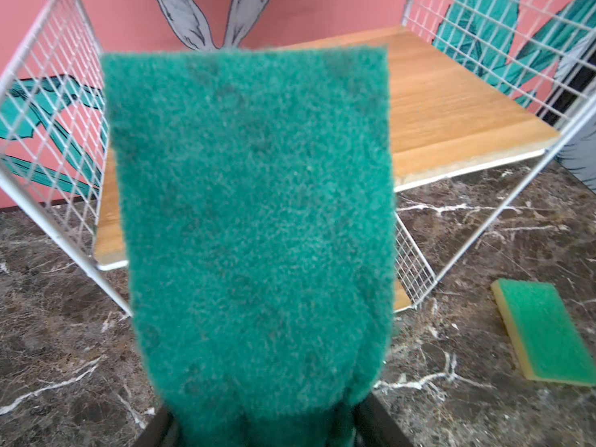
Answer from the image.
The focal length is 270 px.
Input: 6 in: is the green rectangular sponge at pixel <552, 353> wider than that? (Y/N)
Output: N
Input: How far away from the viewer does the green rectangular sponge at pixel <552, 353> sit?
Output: 318 mm
